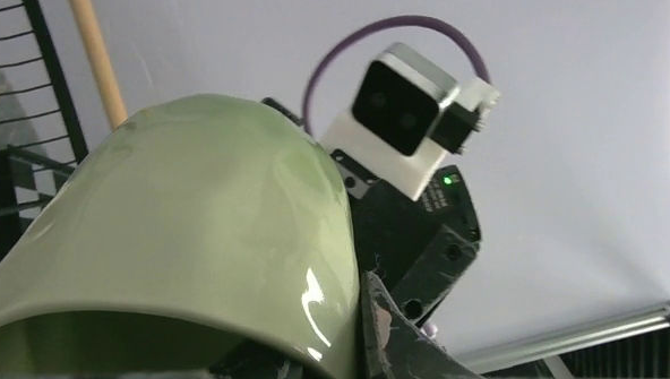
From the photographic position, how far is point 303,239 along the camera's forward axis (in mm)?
105

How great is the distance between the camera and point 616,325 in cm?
88.8

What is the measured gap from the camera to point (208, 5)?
67.8 cm

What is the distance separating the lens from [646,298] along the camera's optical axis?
0.881m

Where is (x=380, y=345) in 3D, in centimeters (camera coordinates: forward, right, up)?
(8.6, 0.8, -2.8)

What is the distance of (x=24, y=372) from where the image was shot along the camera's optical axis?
117 mm

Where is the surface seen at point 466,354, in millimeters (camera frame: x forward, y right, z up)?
(900, 248, -312)

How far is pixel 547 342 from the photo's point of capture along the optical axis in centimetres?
88.9

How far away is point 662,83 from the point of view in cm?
74.0

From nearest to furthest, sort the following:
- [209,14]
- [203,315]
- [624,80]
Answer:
[203,315]
[209,14]
[624,80]

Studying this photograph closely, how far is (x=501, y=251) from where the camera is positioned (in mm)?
831

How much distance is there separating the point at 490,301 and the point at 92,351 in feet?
2.700

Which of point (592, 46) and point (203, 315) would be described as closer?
point (203, 315)

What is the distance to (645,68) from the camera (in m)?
0.731

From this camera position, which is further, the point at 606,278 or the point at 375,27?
the point at 606,278

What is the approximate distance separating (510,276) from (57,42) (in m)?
0.793

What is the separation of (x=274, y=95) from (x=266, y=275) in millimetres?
655

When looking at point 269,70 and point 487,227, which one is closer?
point 269,70

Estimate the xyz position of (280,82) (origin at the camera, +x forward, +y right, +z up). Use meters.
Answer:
(0.718, -0.079, 0.154)

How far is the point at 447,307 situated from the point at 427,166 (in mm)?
670

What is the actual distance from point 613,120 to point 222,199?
809 mm

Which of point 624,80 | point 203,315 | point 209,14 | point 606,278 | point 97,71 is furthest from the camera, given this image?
point 606,278
